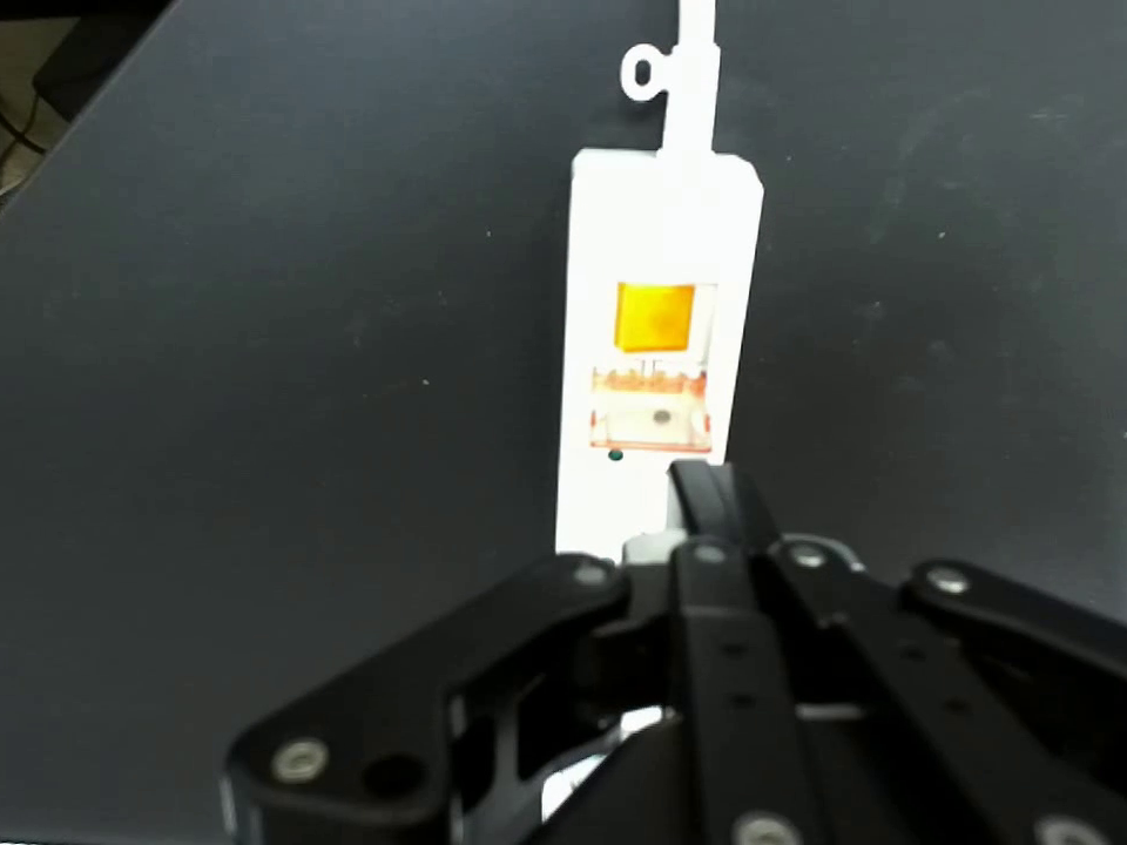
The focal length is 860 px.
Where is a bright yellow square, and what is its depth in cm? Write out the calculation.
Pixel: (652, 324)
Opposite edges: (616, 317), (690, 320)
Span in the image = √((690 - 616)² + (320 - 317)²) = 74 px
Physical span ≈ 2.0 cm
Distance = focal length × physical span / span in the image = 860 × 2.0 / 74 = 23.2 cm
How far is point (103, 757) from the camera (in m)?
0.382
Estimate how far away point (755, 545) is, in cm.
13.6
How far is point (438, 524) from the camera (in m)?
0.317
